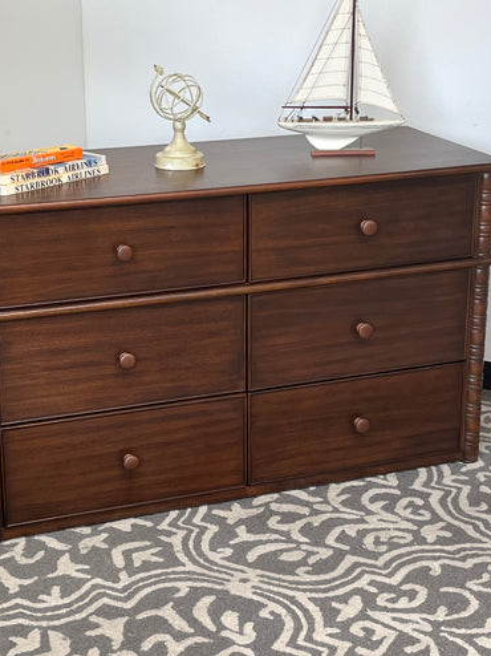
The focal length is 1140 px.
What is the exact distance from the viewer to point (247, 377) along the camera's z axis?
2.50 meters

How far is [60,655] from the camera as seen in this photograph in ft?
6.59

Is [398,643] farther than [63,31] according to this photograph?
No

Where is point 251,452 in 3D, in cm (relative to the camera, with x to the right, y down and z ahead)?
(1, 28, 256)

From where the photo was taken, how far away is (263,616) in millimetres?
2132

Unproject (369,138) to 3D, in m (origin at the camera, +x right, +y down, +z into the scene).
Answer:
(0.30, -0.46, 2.78)

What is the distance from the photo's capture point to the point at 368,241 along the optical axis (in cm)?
251

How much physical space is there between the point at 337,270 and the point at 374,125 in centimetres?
35

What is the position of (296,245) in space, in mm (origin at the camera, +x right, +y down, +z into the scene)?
(109, -177, 2443)

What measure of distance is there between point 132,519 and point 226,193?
74 cm

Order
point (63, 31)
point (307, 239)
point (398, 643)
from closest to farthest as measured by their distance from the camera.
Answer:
1. point (398, 643)
2. point (307, 239)
3. point (63, 31)

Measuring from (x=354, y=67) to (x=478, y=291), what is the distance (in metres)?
0.59

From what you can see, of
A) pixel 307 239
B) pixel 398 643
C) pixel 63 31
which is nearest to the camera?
pixel 398 643

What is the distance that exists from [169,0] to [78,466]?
1.42m

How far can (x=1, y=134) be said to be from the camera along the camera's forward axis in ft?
10.0

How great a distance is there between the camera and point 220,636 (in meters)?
2.07

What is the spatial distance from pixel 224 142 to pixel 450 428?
2.88 ft

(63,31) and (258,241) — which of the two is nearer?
(258,241)

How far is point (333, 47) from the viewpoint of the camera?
2.59 metres

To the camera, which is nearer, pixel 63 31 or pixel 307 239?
pixel 307 239

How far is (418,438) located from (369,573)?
512mm

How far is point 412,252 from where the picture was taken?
8.39 feet

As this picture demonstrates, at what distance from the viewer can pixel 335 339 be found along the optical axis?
8.38 ft
